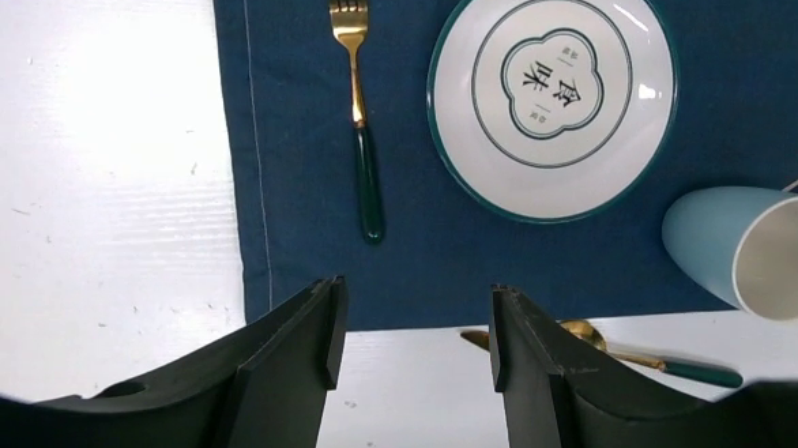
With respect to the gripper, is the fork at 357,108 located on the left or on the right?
left
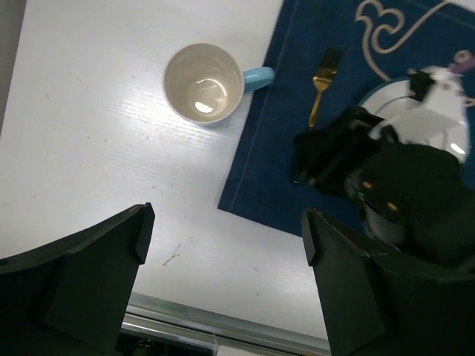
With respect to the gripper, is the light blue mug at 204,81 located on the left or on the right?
left
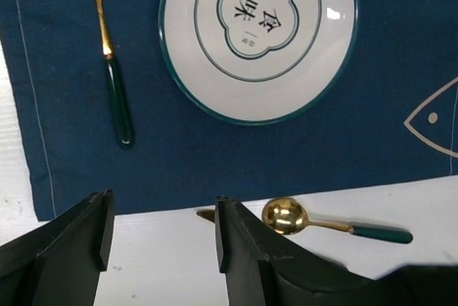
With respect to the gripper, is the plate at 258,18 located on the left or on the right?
right
